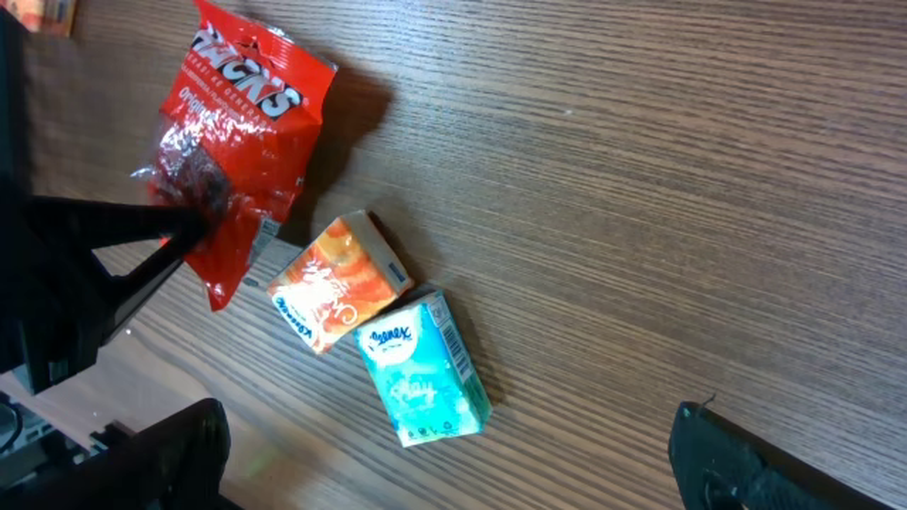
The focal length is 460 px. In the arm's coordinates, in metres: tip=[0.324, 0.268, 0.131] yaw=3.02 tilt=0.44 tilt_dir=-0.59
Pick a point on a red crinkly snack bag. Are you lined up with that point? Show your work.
Red crinkly snack bag: at (241, 108)
Going straight down, the gripper lands at: (564, 264)
Gap right in the image ≈ -0.161 m
Gap up in the image ≈ 0.073 m
Image right, in the arm's axes = (cos(yaw), sin(yaw)) = (cos(3.02), sin(3.02)) = (-0.993, 0.121)
Image up, in the arm's axes = (-sin(yaw), cos(yaw)) = (-0.121, -0.993)
Move = gap right × image right + gap up × image up = -0.161 × (-0.993, 0.121) + 0.073 × (-0.121, -0.993) = (0.151, -0.092) m
Target = tip + move = (0.324, 0.268) + (0.151, -0.092) = (0.475, 0.176) m
Distance to move = √(0.151² + (-0.092)²) = 0.177 m
Lined up (within 0.02 m)? 0.177 ≥ 0.02, so no
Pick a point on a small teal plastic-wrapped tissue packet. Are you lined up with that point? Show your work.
Small teal plastic-wrapped tissue packet: at (411, 340)
Going straight down, the gripper lands at: (564, 264)
Gap right in the image ≈ -0.070 m
Gap up in the image ≈ -0.043 m
Image right, in the arm's axes = (cos(yaw), sin(yaw)) = (cos(3.02), sin(3.02)) = (-0.993, 0.121)
Image up, in the arm's axes = (-sin(yaw), cos(yaw)) = (-0.121, -0.993)
Move = gap right × image right + gap up × image up = -0.070 × (-0.993, 0.121) + (-0.043) × (-0.121, -0.993) = (0.075, 0.034) m
Target = tip + move = (0.324, 0.268) + (0.075, 0.034) = (0.399, 0.302) m
Distance to move = √(0.075² + 0.034²) = 0.082 m
Lined up (within 0.02 m)? 0.082 ≥ 0.02, so no
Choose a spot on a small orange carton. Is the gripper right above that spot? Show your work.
Small orange carton: at (345, 278)
Going straight down, the gripper lands at: (564, 264)
Gap right in the image ≈ -0.108 m
Gap up in the image ≈ -0.013 m
Image right, in the arm's axes = (cos(yaw), sin(yaw)) = (cos(3.02), sin(3.02)) = (-0.993, 0.121)
Image up, in the arm's axes = (-sin(yaw), cos(yaw)) = (-0.121, -0.993)
Move = gap right × image right + gap up × image up = -0.108 × (-0.993, 0.121) + (-0.013) × (-0.121, -0.993) = (0.109, 0.000) m
Target = tip + move = (0.324, 0.268) + (0.109, 0.000) = (0.433, 0.268) m
Distance to move = √(0.109² + 0.000²) = 0.109 m
Lined up (within 0.02 m)? 0.109 ≥ 0.02, so no
